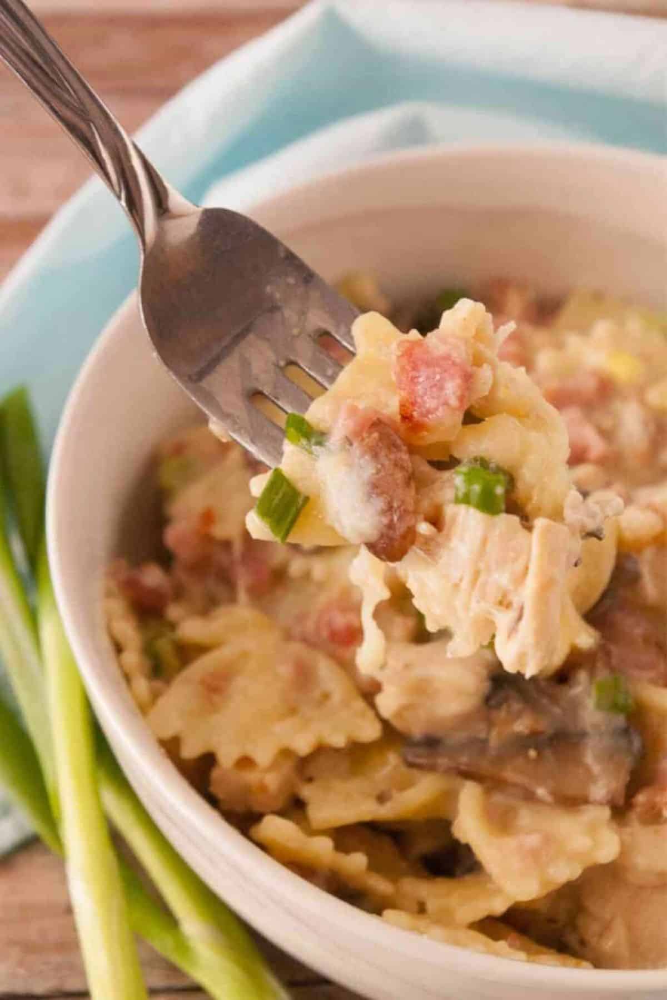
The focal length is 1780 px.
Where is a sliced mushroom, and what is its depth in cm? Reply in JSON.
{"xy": [539, 743], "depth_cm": 29.1}
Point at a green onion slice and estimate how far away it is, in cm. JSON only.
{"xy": [280, 504], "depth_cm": 25.4}
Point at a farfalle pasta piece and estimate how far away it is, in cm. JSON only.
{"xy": [393, 407], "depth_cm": 25.7}
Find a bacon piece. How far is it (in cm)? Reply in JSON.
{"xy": [387, 488], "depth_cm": 25.0}
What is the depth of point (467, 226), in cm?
36.1
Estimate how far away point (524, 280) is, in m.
0.371
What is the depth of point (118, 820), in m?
0.316
